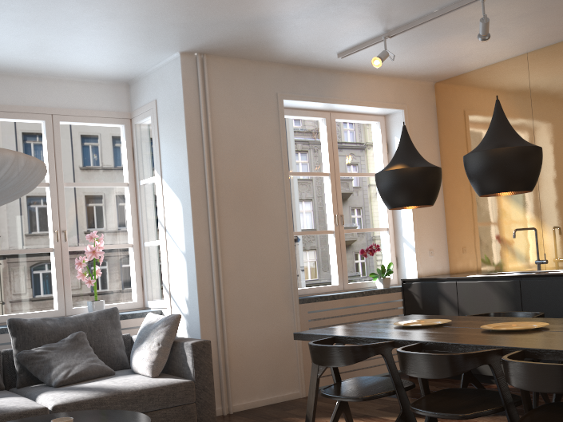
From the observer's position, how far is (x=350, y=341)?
404cm

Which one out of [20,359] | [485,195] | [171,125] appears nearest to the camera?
[485,195]

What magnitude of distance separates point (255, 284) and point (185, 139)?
127cm

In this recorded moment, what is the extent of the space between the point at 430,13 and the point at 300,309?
2.52 m

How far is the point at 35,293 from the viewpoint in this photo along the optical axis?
172 feet

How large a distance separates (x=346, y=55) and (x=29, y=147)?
2047 inches

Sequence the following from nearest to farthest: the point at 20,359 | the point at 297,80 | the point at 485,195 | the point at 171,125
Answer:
the point at 485,195
the point at 20,359
the point at 171,125
the point at 297,80

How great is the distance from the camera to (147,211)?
31.4m

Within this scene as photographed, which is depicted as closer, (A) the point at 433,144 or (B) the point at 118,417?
(B) the point at 118,417

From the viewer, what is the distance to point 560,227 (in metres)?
6.02

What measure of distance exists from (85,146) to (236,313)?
5167cm

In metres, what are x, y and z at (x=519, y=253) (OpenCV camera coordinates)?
(2.13, 0.38, 6.35)

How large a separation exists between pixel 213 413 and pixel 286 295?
4.63ft

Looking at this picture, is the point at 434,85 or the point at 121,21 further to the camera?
the point at 434,85

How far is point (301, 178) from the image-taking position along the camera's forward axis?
60.8 meters

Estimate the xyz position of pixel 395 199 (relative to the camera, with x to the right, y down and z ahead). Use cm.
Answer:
(69, -7, 431)

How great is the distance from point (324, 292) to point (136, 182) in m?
1.92

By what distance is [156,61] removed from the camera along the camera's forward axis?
561 cm

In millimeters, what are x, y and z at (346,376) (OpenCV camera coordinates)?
(567, 1441, 6076)

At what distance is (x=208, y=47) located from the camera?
5.38 meters

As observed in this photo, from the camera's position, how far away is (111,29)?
4820mm

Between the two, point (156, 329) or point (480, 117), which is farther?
point (480, 117)

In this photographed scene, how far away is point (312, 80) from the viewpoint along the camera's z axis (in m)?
6.19
